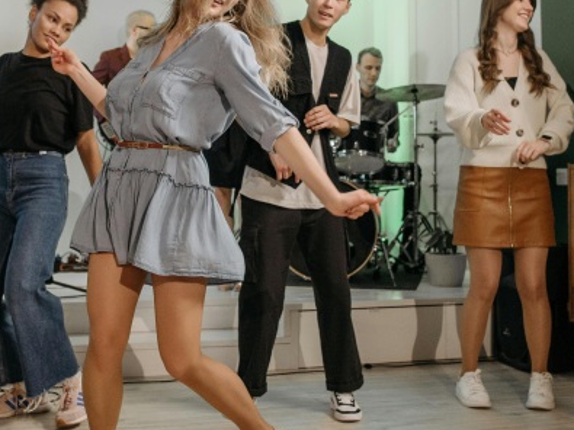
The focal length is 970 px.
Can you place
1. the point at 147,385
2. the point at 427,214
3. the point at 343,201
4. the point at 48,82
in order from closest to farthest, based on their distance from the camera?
1. the point at 343,201
2. the point at 48,82
3. the point at 147,385
4. the point at 427,214

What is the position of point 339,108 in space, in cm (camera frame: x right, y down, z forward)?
(18, -38, 343)

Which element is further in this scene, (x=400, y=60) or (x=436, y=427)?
(x=400, y=60)

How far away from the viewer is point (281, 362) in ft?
14.1

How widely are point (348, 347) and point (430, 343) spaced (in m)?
1.19

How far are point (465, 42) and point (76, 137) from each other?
12.3 ft

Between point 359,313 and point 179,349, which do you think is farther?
point 359,313

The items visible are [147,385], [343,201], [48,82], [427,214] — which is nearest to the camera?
[343,201]

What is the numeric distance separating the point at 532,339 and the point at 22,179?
1984 mm

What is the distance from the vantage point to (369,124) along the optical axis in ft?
19.2

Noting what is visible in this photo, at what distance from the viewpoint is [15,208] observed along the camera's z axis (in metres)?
3.15

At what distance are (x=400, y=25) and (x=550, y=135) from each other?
12.4 ft

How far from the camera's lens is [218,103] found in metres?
2.31

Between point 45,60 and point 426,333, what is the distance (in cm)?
225

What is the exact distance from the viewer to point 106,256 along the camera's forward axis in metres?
2.28

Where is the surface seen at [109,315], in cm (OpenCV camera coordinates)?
(-42, 24, 228)

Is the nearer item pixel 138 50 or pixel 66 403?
pixel 138 50

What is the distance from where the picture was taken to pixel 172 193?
227cm

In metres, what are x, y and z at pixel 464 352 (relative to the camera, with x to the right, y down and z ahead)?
(0.68, 0.53, 3.83)

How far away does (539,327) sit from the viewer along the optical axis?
148 inches

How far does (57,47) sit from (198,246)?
77 cm

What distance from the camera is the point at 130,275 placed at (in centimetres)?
230

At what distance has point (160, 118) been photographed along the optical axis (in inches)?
88.1
